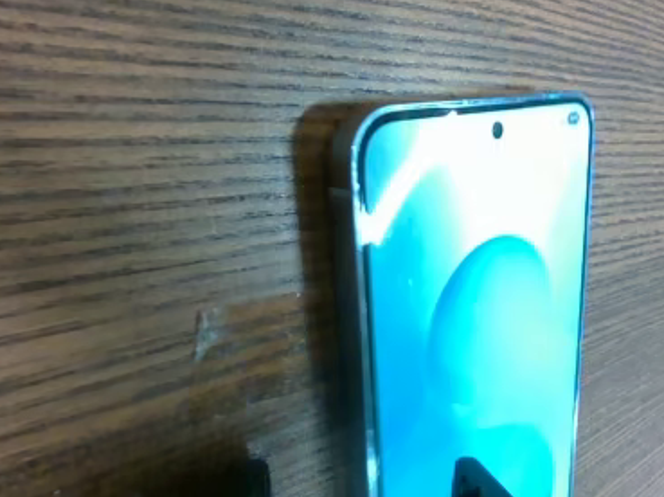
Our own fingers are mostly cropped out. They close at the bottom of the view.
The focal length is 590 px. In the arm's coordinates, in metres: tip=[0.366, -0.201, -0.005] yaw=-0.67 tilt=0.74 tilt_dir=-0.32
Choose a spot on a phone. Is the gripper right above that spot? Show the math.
Phone: at (459, 184)
Where the gripper would land: (309, 456)
Offset right in the image ~ 0.027 m
Offset up in the image ~ 0.048 m
Image right, in the arm's axes = (cos(yaw), sin(yaw)) = (cos(-0.67), sin(-0.67)) = (0.784, -0.621)
Image up, in the arm's axes = (-sin(yaw), cos(yaw)) = (0.621, 0.784)
Move = offset right * image right + offset up * image up = 0.027 * (0.784, -0.621) + 0.048 * (0.621, 0.784) = (0.051, 0.021) m
Target = tip + move = (0.366, -0.201) + (0.051, 0.021) = (0.417, -0.180) m
Length of the move = sqrt(0.051**2 + 0.021**2) = 0.055 m
Lined up (within 0.02 m)? 0.055 >= 0.02, so no
